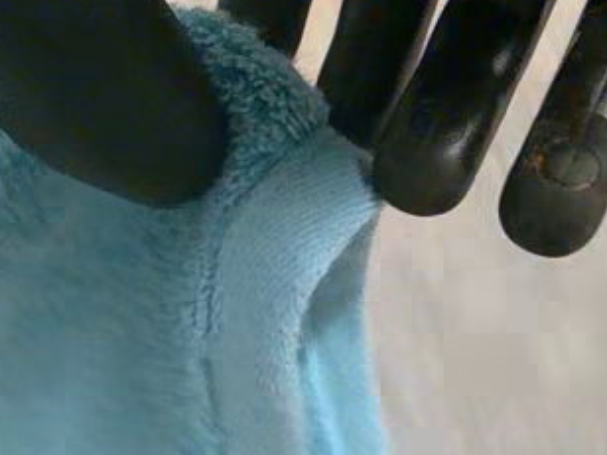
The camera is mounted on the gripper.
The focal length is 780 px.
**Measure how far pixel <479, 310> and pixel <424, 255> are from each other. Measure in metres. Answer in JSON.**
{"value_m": 0.065}

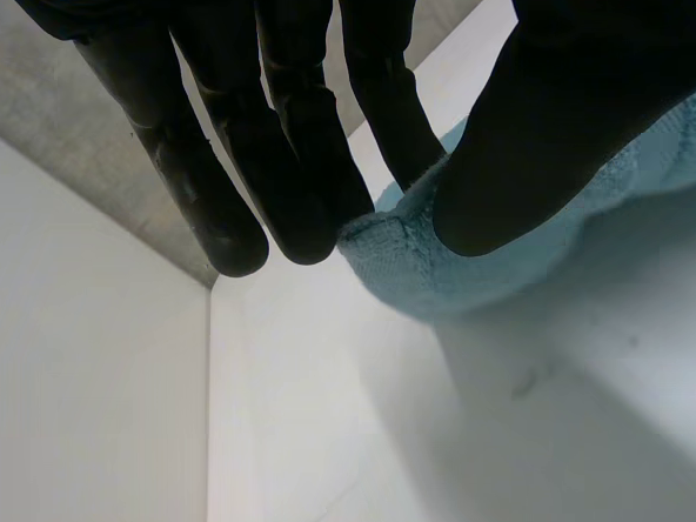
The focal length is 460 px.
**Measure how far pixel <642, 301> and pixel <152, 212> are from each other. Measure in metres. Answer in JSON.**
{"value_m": 0.664}

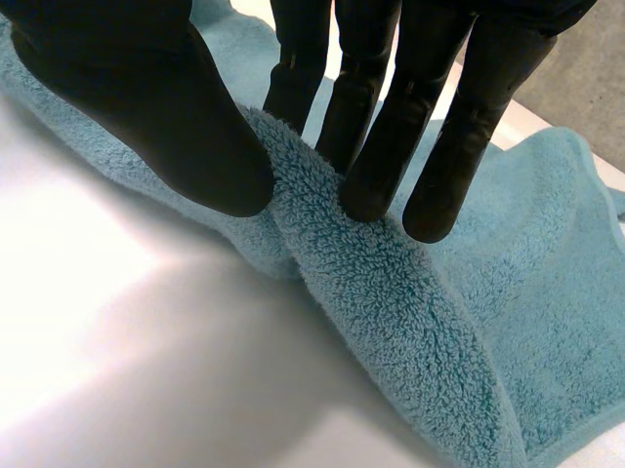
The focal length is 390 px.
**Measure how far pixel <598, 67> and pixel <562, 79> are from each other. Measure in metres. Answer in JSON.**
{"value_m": 0.046}

